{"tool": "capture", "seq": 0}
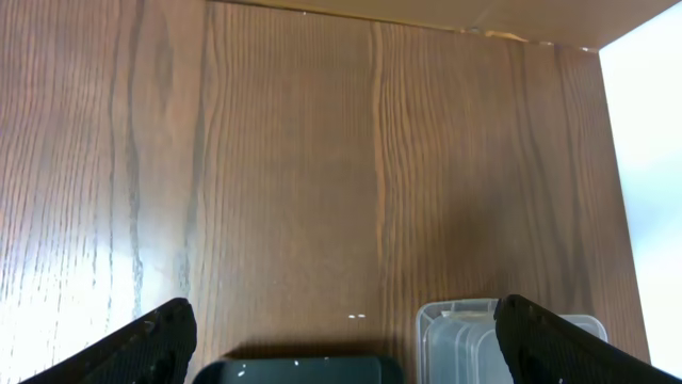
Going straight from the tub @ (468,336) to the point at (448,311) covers 0.097 meters.
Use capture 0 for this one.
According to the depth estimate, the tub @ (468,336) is 0.285 meters from the camera.
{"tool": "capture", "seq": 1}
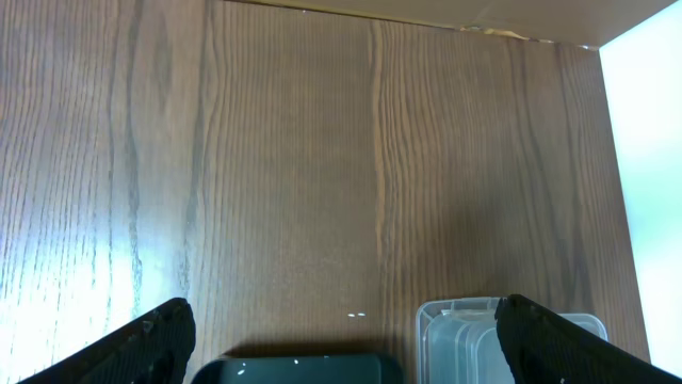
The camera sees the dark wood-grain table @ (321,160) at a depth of 0.383 meters.
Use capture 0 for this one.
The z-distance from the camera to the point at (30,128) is 0.326 meters.
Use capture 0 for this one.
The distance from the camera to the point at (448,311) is 0.380 meters.
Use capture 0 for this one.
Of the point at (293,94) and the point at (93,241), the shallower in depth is the point at (93,241).
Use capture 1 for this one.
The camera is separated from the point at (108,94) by 0.346 meters.
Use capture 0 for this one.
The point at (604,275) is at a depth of 0.438 meters.
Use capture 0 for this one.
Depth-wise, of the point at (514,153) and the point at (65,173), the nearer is the point at (65,173).
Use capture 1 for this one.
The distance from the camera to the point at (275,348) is 0.338 meters.
